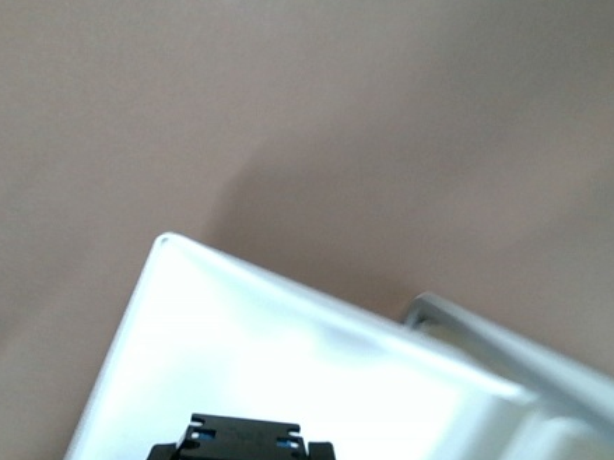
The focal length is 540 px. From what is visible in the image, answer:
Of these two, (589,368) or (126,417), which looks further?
(589,368)

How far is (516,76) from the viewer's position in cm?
37.2

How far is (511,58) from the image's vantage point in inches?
14.52

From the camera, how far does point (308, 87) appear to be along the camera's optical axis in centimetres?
34.6

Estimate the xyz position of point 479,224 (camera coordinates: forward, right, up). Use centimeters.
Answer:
(38.4, 11.9, 0.3)

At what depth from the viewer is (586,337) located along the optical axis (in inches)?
16.46

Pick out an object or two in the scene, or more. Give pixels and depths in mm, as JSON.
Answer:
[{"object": "white drawer tray", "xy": [304, 368], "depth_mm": 339}]

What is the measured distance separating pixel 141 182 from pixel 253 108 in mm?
83

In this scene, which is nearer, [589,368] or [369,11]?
[369,11]

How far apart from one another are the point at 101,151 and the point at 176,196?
0.052 m

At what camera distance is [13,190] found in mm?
320

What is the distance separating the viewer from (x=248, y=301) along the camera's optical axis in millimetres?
333

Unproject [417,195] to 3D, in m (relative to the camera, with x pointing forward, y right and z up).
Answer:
(0.372, 0.074, 0.023)

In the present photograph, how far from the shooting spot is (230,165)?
13.53 inches

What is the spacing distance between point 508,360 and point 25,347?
29.0cm

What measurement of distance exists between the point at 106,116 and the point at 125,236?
74mm

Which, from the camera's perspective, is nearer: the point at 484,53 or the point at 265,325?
the point at 265,325

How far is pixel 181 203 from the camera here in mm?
341
